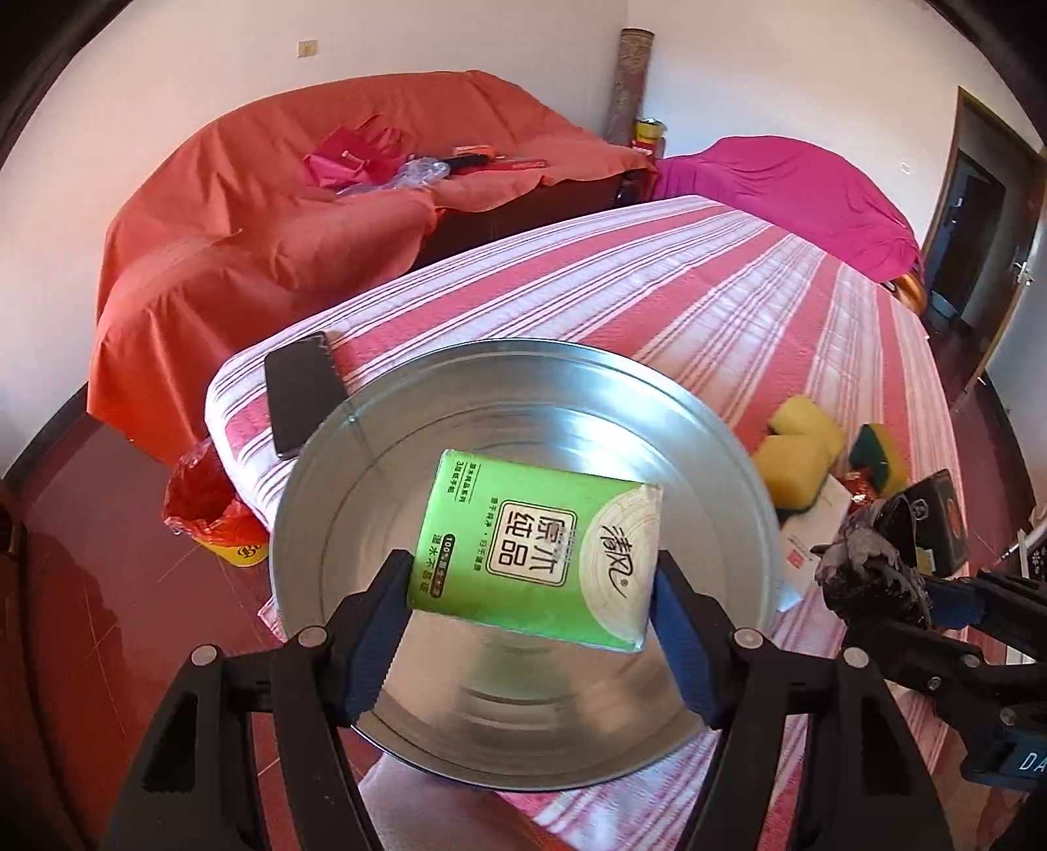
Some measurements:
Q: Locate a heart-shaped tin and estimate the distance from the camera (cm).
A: Not in view
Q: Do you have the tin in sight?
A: Yes
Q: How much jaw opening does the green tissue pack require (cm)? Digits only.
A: 4.7
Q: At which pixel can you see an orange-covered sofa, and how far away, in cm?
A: (275, 217), 86.1 centimeters
